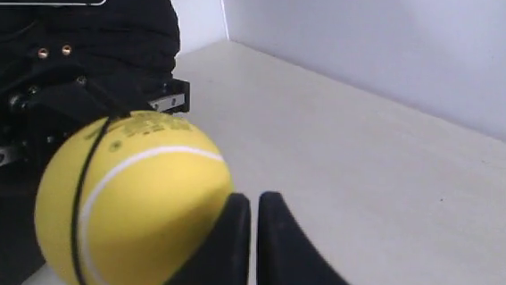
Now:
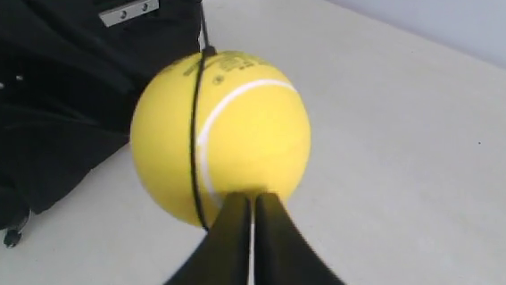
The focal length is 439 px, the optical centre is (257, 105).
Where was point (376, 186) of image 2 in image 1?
[345, 245]
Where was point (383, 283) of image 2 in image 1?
out of view
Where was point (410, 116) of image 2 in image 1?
[376, 173]
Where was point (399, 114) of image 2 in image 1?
[365, 171]
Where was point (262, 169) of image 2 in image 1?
moved
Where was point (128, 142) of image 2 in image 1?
hidden
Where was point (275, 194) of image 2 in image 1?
moved
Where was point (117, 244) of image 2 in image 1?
out of view
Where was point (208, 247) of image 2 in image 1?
on the gripper
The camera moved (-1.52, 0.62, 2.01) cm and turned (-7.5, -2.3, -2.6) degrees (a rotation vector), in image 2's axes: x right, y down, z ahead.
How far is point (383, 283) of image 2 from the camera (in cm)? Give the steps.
Same point in image 1: out of view, so can't triangulate
Depth: about 34.5 cm
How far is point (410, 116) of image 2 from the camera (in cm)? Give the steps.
Same point in image 1: (376, 173)
Lens distortion: small
With the camera's turn undone = (376, 173) rotated by (7.5, 2.3, 2.6) degrees = (392, 121)
Parallax in x = 392 - 410 = -18 px
Pixels from centre = 392 - 257 = 135 px
Depth = (focal length * move right - pixels from centre * move ahead) / parallax = (439 * (-1.52) - 135 * 2.01) / (-18) = (-667.28 - 271.35) / (-18) = -938.63 / (-18) = 52.1 cm
